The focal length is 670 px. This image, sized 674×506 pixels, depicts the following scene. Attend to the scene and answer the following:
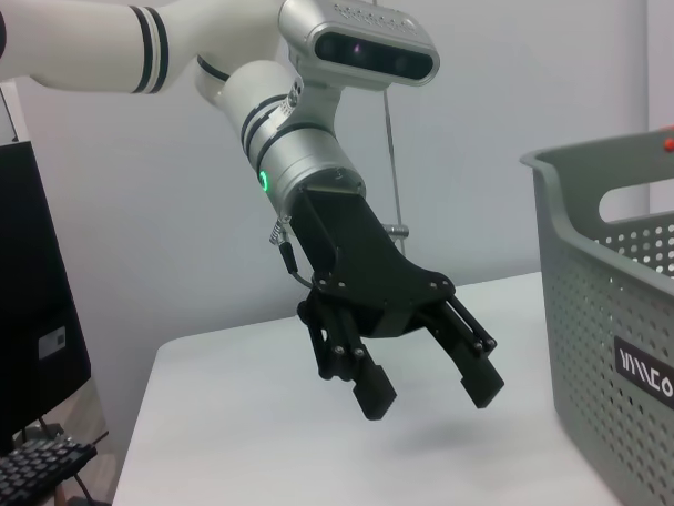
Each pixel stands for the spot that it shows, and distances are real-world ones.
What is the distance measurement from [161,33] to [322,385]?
30.7cm

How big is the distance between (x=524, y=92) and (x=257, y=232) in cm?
33.7

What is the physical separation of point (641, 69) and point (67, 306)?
0.768m

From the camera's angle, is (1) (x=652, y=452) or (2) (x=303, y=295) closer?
(1) (x=652, y=452)

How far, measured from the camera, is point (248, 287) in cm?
78.0

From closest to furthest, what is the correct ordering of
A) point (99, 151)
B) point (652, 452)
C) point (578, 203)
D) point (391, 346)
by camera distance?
1. point (652, 452)
2. point (578, 203)
3. point (391, 346)
4. point (99, 151)

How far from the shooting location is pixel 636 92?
2.534ft

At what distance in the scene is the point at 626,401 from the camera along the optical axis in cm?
34.8

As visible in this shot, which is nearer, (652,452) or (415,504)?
(652,452)

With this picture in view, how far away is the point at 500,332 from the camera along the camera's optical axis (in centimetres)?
62.8

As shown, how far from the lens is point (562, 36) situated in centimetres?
74.4

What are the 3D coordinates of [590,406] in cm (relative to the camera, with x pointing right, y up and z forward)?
(14.9, -9.0, 39.7)

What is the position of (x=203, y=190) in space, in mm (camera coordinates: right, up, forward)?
(-148, 69, 744)

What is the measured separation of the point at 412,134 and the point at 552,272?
36.4cm

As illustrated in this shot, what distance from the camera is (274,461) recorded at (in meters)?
0.477

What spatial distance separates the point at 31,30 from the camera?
410 millimetres

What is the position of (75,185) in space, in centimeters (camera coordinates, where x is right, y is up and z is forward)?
(-28.2, 7.3, 73.2)

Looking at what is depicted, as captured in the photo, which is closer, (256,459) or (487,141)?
(256,459)

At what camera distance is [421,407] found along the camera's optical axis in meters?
0.516

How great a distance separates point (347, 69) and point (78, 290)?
505 mm

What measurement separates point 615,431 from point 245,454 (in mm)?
256

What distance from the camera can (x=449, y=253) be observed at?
792 mm

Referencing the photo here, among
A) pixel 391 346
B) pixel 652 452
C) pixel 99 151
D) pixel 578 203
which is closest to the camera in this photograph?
pixel 652 452
